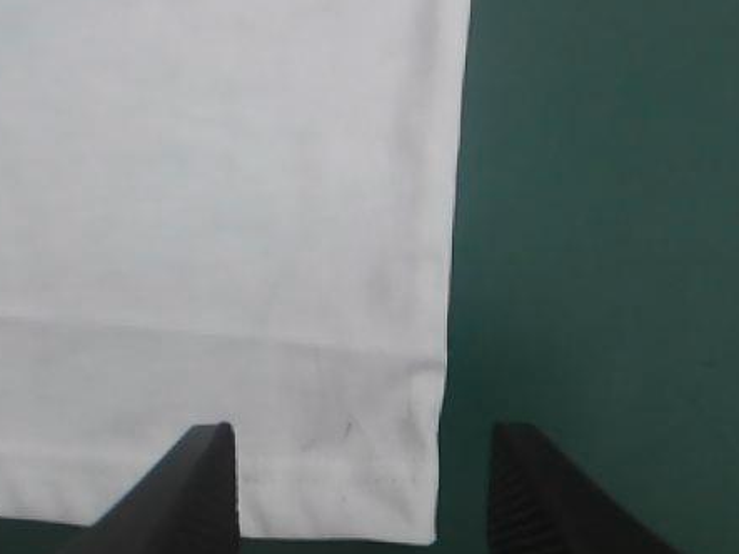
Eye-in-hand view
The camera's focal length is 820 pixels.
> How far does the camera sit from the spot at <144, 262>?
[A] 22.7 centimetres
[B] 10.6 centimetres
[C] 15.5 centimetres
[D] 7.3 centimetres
[A] 22.7 centimetres
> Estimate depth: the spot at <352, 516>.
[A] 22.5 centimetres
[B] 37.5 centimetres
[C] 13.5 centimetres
[A] 22.5 centimetres
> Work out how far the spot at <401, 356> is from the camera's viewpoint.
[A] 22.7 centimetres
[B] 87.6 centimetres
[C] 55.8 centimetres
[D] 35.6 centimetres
[A] 22.7 centimetres
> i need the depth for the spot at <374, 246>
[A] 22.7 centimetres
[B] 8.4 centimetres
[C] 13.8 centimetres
[A] 22.7 centimetres
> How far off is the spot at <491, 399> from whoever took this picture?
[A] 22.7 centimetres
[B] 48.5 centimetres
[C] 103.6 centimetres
[A] 22.7 centimetres
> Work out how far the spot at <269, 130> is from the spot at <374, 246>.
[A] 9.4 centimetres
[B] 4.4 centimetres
[B] 4.4 centimetres
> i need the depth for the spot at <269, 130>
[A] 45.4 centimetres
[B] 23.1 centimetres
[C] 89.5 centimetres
[B] 23.1 centimetres
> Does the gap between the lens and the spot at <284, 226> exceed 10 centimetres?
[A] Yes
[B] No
[A] Yes
